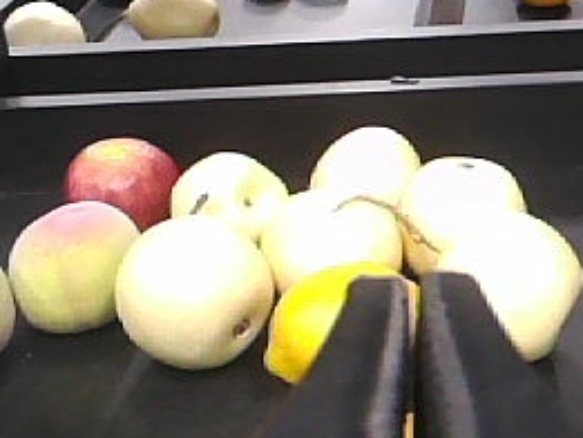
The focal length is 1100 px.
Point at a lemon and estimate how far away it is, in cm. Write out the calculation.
Location: (307, 313)
Opposite edges: (266, 364), (362, 261)
Apparent size = √((362 − 266)² + (364 − 261)²) = 141 px
Physical size ≈ 7.3 cm
Distance = focal length × physical size / apparent size = 1100 × 7.3 / 141 = 57.0 cm
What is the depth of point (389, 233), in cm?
64.2
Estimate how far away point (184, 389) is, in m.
0.60
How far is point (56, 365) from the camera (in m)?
0.63
